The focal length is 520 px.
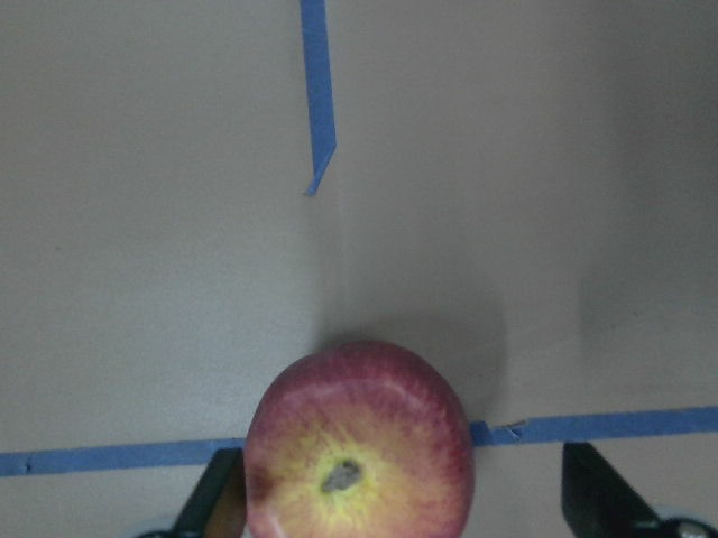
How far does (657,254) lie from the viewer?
0.197 metres

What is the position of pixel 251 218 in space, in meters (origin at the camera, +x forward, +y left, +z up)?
(0.209, 0.044, 0.021)

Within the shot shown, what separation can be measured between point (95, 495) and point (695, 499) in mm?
239

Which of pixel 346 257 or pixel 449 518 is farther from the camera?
pixel 346 257

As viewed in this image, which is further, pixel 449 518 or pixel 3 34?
pixel 3 34

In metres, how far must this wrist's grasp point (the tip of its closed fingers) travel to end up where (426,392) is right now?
0.022

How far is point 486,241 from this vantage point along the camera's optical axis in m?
0.202

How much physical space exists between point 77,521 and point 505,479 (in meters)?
0.177

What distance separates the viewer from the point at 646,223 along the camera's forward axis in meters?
0.197

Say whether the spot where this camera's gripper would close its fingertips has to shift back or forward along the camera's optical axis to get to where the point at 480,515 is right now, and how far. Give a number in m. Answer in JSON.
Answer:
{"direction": "forward", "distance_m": 0.044}

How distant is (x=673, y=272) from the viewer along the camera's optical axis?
19.6 centimetres

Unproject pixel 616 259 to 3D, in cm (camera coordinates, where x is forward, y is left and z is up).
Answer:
(19.8, -9.7, 0.4)

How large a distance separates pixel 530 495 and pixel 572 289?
0.082m

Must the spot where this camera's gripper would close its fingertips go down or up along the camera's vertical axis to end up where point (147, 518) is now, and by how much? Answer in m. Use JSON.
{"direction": "down", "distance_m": 0.046}

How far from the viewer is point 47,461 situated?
0.218 m

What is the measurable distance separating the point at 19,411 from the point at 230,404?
0.092 metres

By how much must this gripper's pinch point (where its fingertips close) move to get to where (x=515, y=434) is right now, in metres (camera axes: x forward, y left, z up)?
(0.042, -0.048, -0.007)

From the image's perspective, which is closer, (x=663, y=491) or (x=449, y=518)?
(x=449, y=518)

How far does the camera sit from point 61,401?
217mm

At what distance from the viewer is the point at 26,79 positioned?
0.216 m

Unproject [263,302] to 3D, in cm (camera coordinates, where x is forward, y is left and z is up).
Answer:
(20.9, 3.9, -1.3)

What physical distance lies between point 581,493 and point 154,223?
179 millimetres

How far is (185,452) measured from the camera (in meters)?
0.213

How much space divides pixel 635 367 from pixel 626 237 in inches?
1.95

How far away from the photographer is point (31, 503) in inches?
8.64
